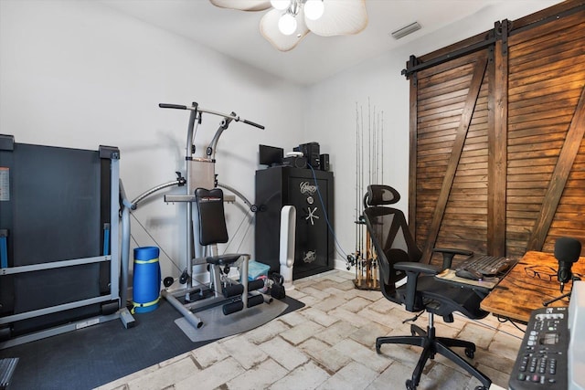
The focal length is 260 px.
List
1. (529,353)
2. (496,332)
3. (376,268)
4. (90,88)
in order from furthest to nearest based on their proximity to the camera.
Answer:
(376,268) > (90,88) > (496,332) > (529,353)

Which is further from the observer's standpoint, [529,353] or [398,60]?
[398,60]

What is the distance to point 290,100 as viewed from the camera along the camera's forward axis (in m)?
4.34

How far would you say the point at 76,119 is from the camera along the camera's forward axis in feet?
8.22

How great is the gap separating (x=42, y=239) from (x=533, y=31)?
454 cm

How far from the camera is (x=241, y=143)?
12.2 feet

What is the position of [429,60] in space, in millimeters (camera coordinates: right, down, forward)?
(1585, -1559, 3033)

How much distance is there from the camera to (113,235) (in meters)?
2.34

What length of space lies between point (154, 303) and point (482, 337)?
2894 millimetres

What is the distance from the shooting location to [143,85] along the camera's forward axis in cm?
289

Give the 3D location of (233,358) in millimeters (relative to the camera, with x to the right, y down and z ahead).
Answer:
(-409, 1136, 1814)

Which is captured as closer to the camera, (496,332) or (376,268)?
(496,332)

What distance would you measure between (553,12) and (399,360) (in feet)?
10.3

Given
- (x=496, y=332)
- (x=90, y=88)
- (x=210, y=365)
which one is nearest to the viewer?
(x=210, y=365)

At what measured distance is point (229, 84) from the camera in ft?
11.8

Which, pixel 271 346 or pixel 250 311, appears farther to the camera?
pixel 250 311

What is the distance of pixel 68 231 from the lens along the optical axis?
85.4 inches

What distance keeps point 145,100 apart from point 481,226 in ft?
12.5

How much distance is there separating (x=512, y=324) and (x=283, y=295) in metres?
2.08

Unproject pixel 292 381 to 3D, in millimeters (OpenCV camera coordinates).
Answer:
(-3, 1140, 1598)

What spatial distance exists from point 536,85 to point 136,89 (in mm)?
3919

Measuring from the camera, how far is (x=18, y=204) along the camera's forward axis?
1989 millimetres

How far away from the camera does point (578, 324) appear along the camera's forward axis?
496mm
